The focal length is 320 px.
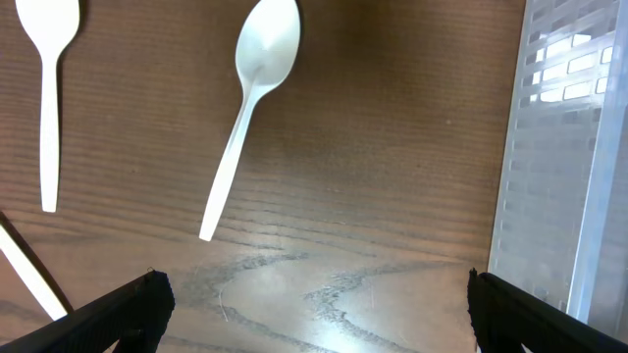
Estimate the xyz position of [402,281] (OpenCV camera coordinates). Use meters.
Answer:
(0.062, 0.075, 0.228)

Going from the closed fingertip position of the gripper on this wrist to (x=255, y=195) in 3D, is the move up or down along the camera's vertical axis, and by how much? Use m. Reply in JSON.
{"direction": "up", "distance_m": 0.021}

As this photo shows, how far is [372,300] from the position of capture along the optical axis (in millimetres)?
229

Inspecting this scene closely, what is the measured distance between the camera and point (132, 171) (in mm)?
214

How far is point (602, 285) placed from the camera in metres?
0.231

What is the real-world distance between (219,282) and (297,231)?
66mm

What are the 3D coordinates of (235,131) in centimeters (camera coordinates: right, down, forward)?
(-5.5, -3.0, 21.4)

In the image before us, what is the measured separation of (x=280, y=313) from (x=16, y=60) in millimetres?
242

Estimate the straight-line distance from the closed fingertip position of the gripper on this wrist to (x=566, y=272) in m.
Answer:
0.134

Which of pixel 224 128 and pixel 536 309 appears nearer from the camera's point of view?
pixel 536 309

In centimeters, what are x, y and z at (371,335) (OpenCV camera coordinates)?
(4.0, 11.6, 23.2)

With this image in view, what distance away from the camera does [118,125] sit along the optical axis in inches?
8.29

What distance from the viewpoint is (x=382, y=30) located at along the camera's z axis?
210 mm

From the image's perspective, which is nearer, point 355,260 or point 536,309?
point 536,309

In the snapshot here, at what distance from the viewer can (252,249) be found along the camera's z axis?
22.2 centimetres

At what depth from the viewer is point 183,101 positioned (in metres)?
0.210

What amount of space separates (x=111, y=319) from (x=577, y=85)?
0.704 feet

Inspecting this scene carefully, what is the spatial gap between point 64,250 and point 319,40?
0.226 metres

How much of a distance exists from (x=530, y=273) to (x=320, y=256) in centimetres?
12.8

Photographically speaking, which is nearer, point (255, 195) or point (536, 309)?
point (536, 309)

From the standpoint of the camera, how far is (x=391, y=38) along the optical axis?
0.692 feet

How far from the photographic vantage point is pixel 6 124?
208 mm

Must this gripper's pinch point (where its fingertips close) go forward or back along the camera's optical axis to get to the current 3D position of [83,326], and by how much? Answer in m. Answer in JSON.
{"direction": "back", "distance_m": 0.032}

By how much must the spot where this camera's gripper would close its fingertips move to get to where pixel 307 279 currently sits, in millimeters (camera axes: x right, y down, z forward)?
(-5, 39, 131)

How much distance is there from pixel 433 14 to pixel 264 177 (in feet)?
0.515
